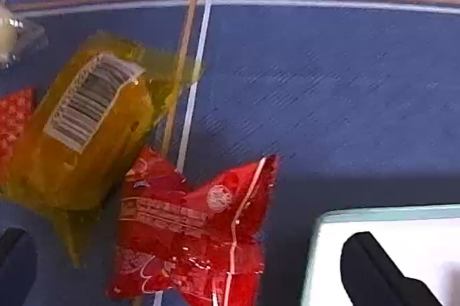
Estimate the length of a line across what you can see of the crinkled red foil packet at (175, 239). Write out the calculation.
Actual span ≈ 5.4 cm
Edges: (118, 232), (262, 251)
Span in the image = √((262 - 118)² + (251 - 232)²) = 145 px
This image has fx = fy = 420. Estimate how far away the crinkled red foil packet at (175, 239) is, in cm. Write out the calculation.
Distance = focal length × actual span / span in the image = 420 × 5.4 / 145 = 15.6 cm
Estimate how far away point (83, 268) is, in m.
0.194
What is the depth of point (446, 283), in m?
0.149
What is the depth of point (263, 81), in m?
0.216
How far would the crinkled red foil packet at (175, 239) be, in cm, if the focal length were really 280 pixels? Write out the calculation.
Distance = focal length × actual span / span in the image = 280 × 5.4 / 145 = 10.4 cm
